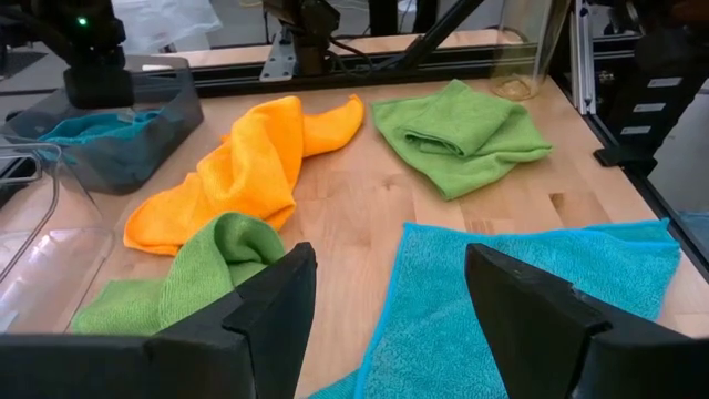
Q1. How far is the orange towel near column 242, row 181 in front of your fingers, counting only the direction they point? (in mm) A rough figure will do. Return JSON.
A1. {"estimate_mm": 222}

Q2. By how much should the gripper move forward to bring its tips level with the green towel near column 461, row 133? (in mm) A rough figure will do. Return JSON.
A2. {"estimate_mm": 318}

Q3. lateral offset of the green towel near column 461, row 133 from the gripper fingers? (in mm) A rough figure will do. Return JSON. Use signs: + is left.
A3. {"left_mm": -108}

